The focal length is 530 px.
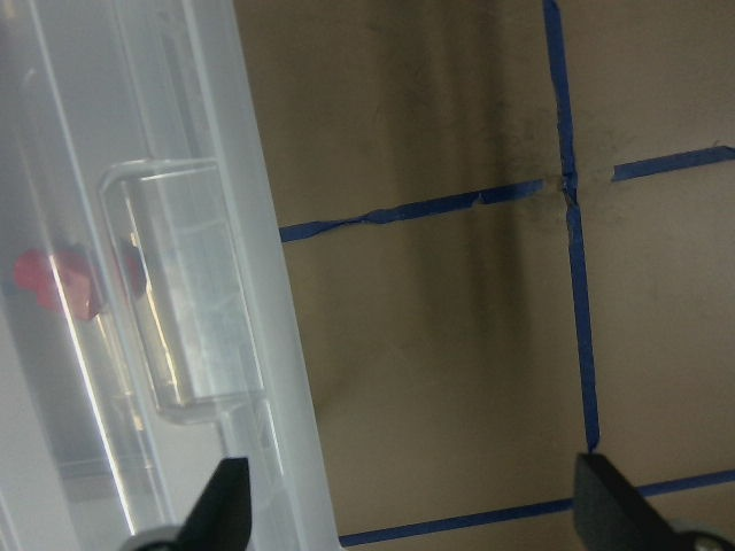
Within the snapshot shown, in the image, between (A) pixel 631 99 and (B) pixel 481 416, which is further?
(B) pixel 481 416

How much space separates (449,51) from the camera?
0.324 m

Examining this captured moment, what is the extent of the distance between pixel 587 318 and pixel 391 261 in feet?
0.465

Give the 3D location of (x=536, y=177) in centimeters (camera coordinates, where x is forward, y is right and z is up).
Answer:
(34.2, 10.5, 6.1)

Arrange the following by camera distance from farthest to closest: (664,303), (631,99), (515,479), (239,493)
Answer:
(515,479)
(664,303)
(631,99)
(239,493)

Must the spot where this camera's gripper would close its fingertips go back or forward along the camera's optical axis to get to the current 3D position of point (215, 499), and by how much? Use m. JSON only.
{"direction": "back", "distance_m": 0.039}

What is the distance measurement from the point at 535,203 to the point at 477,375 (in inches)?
4.95

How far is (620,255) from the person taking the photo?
0.355 meters

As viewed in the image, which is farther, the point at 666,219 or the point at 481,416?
the point at 481,416

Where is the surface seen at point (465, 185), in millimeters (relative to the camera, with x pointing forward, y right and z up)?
(343, 59, 56)

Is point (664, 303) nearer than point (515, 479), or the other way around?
point (664, 303)

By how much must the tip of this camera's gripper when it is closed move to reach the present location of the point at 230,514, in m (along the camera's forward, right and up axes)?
(-0.033, -0.045, 0.002)

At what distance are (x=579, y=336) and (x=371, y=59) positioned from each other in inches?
9.11

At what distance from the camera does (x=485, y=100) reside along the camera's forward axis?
0.331 m

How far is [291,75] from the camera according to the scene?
326 mm

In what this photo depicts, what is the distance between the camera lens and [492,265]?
35.6 cm

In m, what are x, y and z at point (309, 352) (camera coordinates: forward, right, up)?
(0.370, -0.045, -0.057)

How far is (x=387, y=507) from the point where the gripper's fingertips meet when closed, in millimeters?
267

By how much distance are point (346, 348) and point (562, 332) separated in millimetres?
150

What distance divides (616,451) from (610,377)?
0.061m

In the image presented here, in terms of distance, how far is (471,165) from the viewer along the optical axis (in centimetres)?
34.0

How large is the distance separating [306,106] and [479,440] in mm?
262

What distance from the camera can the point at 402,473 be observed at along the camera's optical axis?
393 millimetres

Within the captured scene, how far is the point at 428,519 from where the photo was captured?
40.2 centimetres

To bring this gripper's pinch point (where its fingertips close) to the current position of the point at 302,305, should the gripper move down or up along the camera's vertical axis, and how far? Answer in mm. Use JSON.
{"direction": "up", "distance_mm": 37}

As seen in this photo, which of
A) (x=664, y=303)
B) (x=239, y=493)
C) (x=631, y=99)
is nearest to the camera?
(x=239, y=493)

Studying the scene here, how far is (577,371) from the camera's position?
375 millimetres
